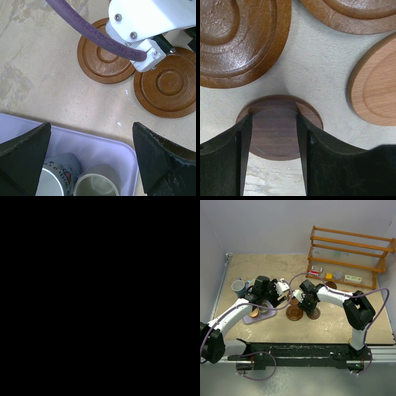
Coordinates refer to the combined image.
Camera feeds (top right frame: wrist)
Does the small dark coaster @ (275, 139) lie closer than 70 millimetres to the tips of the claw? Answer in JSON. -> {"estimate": true}
